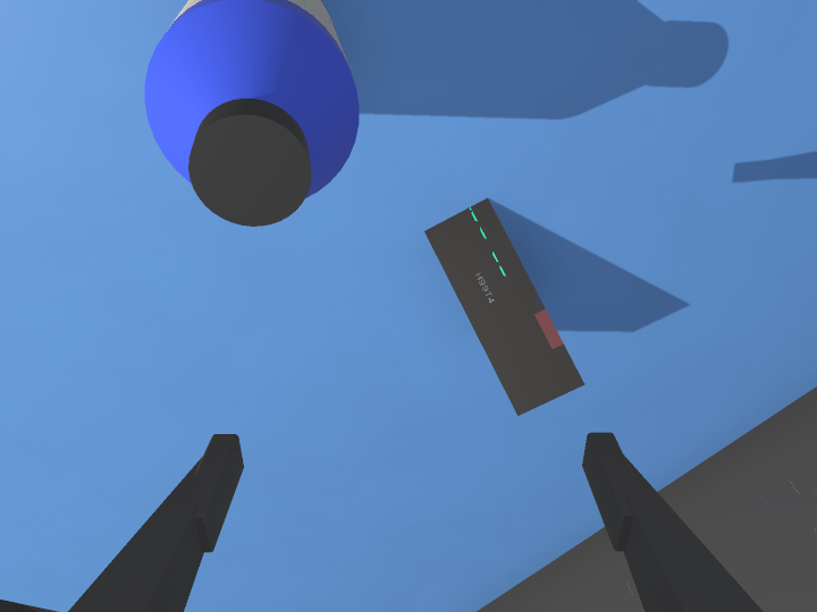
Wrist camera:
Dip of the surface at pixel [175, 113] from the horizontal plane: 57°
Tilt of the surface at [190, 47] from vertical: 33°
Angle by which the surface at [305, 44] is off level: 57°
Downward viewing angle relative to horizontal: 52°
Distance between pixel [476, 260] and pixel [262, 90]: 20.4 centimetres
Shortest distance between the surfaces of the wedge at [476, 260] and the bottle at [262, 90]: 10.1 centimetres
